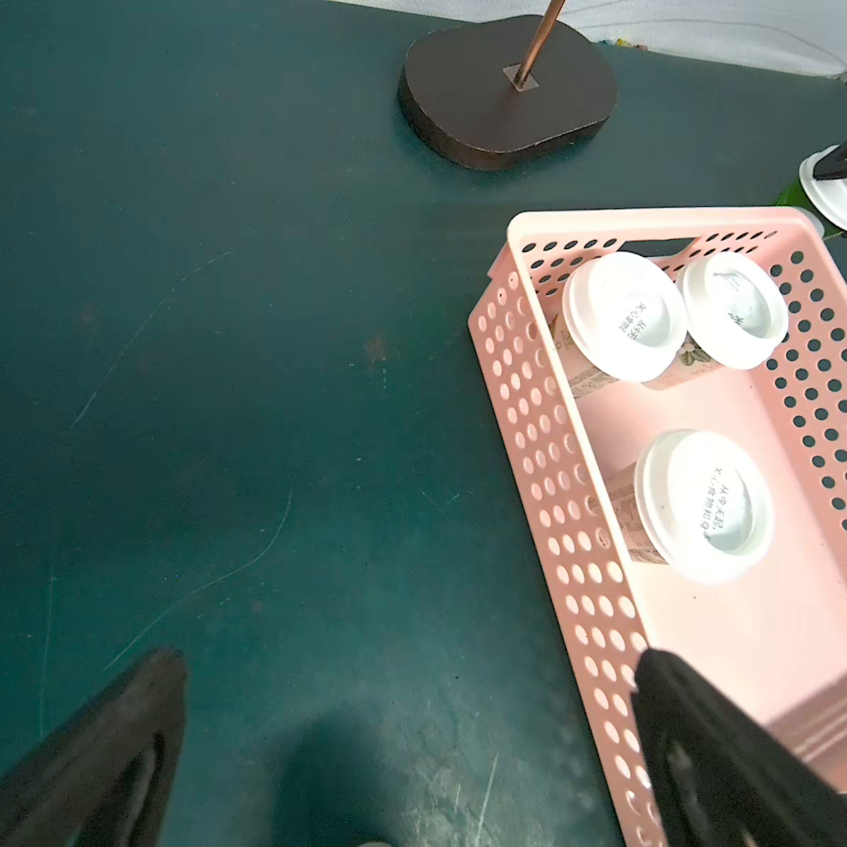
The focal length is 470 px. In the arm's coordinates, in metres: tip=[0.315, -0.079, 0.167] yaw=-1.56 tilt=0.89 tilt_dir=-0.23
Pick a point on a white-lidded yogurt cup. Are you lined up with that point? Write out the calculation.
White-lidded yogurt cup: pixel (694, 513)
Spot straight below the gripper: (321, 641)
Gap right in the picture ≈ 0.171 m
Gap up in the picture ≈ 0.055 m
Picture right, in the arm's axes = (cos(yaw), sin(yaw)) = (cos(-1.56), sin(-1.56)) = (0.011, -1.000)
Picture up, in the arm's axes = (-sin(yaw), cos(yaw)) = (1.000, 0.011)
Move = gap right × picture right + gap up × picture up = 0.171 × (0.011, -1.000) + 0.055 × (1.000, 0.011) = (0.057, -0.170) m
Goal = tip + move = (0.315, -0.079) + (0.057, -0.170) = (0.372, -0.249) m
Length of the move = √(0.057² + (-0.170)²) = 0.179 m
Lined up (within 0.02 m)? 0.179 ≥ 0.02, so no
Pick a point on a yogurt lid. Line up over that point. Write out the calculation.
Yogurt lid: pixel (737, 307)
Spot straight below the gripper: (321, 641)
Gap right in the picture ≈ 0.229 m
Gap up in the picture ≈ 0.174 m
Picture right, in the arm's axes = (cos(yaw), sin(yaw)) = (cos(-1.56), sin(-1.56)) = (0.011, -1.000)
Picture up, in the arm's axes = (-sin(yaw), cos(yaw)) = (1.000, 0.011)
Move = gap right × picture right + gap up × picture up = 0.229 × (0.011, -1.000) + 0.174 × (1.000, 0.011) = (0.177, -0.227) m
Goal = tip + move = (0.315, -0.079) + (0.177, -0.227) = (0.492, -0.306) m
Length of the move = √(0.177² + (-0.227)²) = 0.288 m
Already lined up (within 0.02 m)? 0.288 ≥ 0.02, so no
